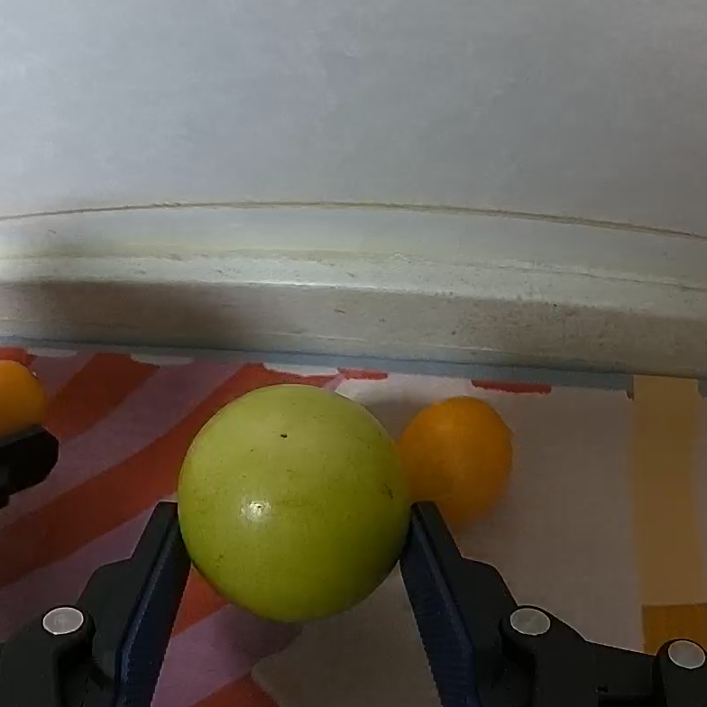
Question: Looking at the picture, what's the actual width of the large green round fruit? Report lengths in cm. Roughly is fine. Don't use digits.
Answer: Five centimetres.

